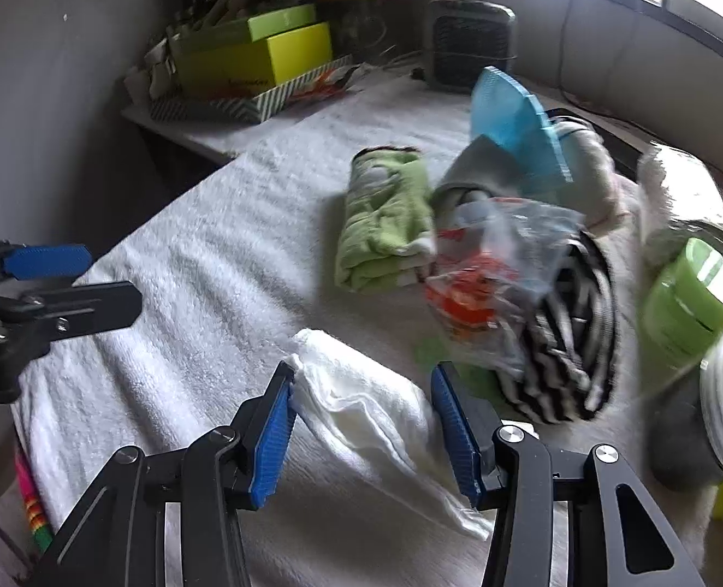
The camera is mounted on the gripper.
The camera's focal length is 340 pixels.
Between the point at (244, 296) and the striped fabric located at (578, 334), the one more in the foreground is the striped fabric located at (578, 334).
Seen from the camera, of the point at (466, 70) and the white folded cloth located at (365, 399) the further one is the point at (466, 70).
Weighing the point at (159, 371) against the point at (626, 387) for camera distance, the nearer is the point at (626, 387).
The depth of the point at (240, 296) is 7.5 inches.
